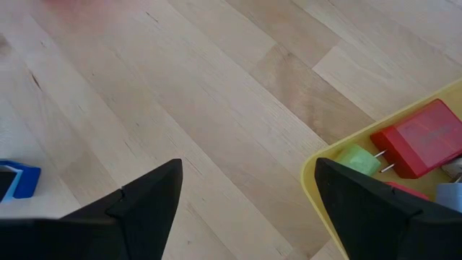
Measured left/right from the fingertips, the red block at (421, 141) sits 142 millimetres right.
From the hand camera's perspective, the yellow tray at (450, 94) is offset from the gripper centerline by 11 millimetres up.
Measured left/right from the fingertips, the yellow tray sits 193 millimetres right.
